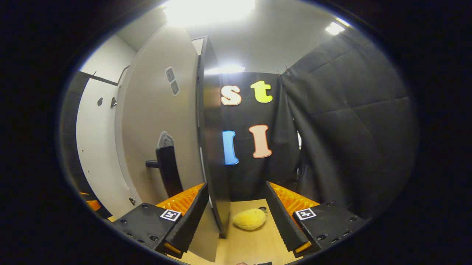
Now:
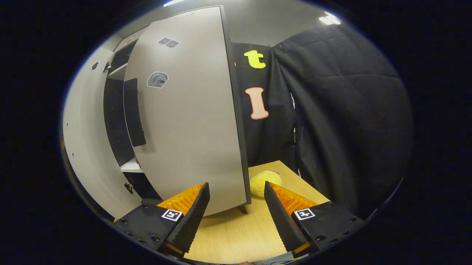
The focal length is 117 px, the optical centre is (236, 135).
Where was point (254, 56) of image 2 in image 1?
[261, 88]
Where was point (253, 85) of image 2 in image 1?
[258, 123]
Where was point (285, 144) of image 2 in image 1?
[287, 181]
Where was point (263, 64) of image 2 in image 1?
[270, 98]
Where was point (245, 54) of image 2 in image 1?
[252, 86]
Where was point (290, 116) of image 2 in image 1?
[295, 155]
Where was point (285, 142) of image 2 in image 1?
[287, 179]
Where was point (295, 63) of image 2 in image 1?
[301, 95]
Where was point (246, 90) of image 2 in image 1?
[250, 128]
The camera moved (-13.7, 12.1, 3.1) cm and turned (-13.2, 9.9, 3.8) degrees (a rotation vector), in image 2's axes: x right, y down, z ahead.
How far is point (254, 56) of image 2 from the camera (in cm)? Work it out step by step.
Match in image 1: (261, 88)
Lens distortion: too large to triangulate
Depth ≈ 84.0 cm
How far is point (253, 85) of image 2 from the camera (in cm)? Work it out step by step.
Match in image 1: (258, 123)
Lens distortion: too large to triangulate
Depth ≈ 87.8 cm
